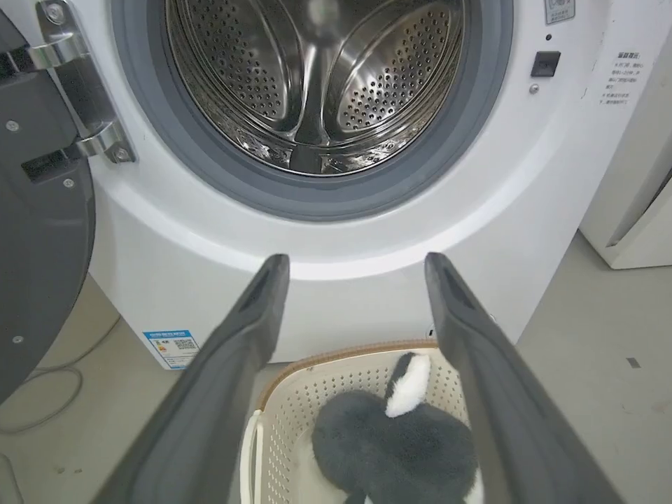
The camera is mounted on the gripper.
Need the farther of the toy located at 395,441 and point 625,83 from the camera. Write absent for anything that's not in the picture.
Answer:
toy located at 395,441
